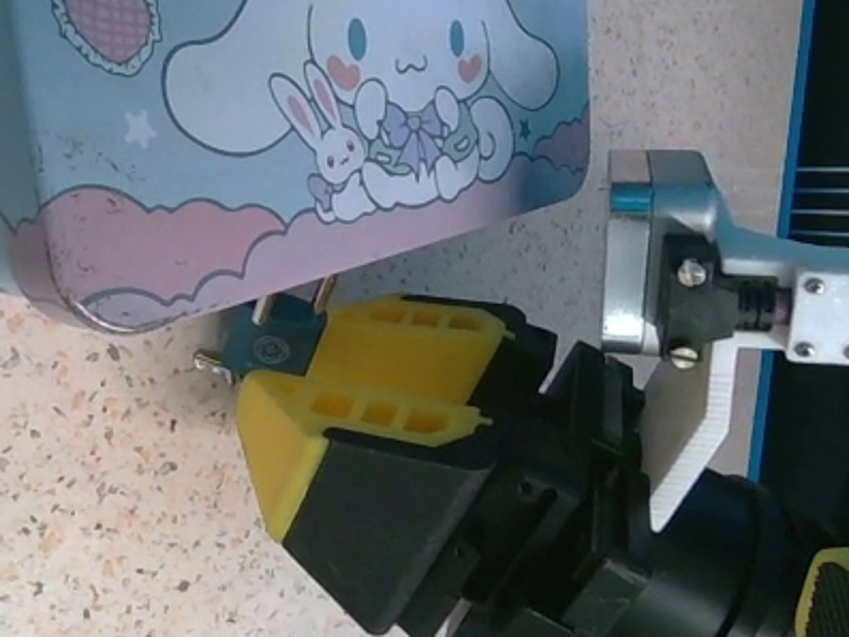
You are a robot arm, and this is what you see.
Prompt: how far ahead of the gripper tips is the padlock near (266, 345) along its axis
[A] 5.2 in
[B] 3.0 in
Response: A

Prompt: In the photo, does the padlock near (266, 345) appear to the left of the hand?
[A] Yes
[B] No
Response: A

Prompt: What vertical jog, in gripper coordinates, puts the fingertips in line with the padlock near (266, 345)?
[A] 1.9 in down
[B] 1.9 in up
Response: A

